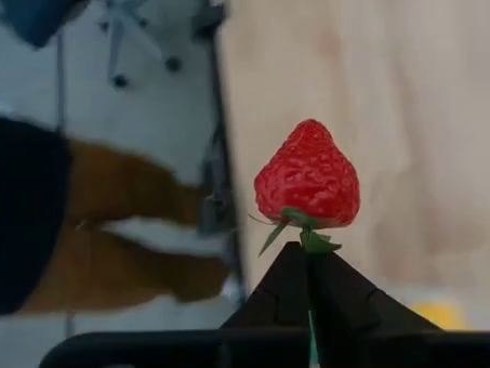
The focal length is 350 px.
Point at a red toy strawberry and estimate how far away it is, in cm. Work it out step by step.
Position in the image: (307, 182)
Opposite edges: (257, 191), (357, 181)
Size in pixels = √((357 - 257)² + (191 - 181)²) = 100 px
Actual size ≈ 3.1 cm
Depth = focal length × actual size / size in pixels = 350 × 3.1 / 100 = 10.8 cm
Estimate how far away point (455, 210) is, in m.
0.300
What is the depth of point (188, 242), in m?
1.350
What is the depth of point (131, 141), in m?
1.717
